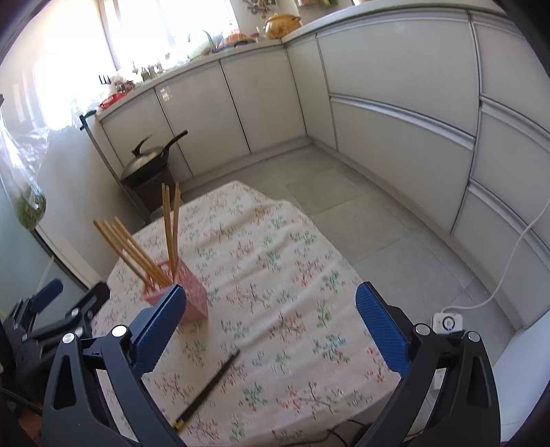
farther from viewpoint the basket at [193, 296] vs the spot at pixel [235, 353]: The basket at [193, 296].
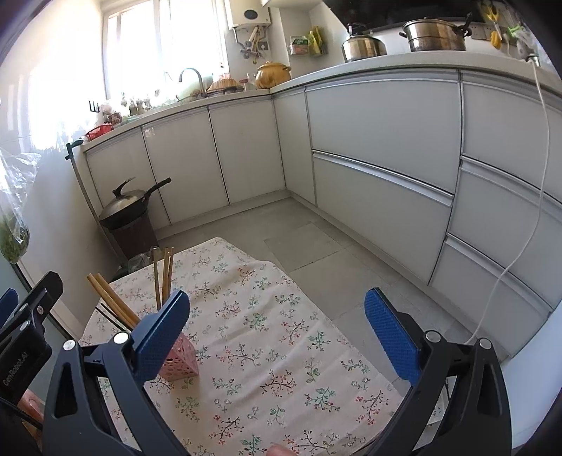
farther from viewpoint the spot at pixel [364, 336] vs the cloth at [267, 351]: The spot at pixel [364, 336].
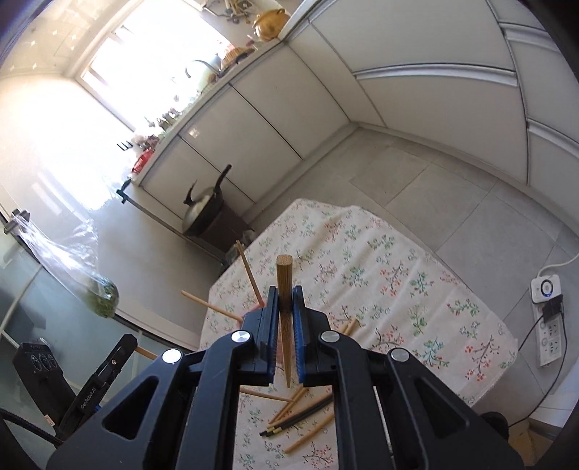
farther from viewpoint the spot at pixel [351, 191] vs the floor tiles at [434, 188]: The spot at pixel [351, 191].
